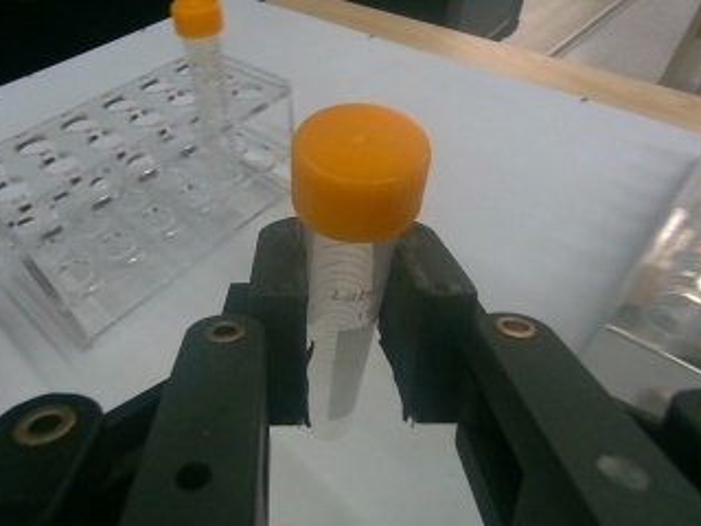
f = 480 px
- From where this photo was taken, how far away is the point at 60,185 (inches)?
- The camera is 7.6 in from the point at 60,185.
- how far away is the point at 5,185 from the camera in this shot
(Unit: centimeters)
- That's 19.2 cm.
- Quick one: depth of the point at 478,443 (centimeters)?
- Roughly 7.4 cm from the viewpoint.
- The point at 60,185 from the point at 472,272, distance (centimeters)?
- Around 20.3 cm.
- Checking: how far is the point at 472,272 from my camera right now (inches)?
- Around 10.2 in.
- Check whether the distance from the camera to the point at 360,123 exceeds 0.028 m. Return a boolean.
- true
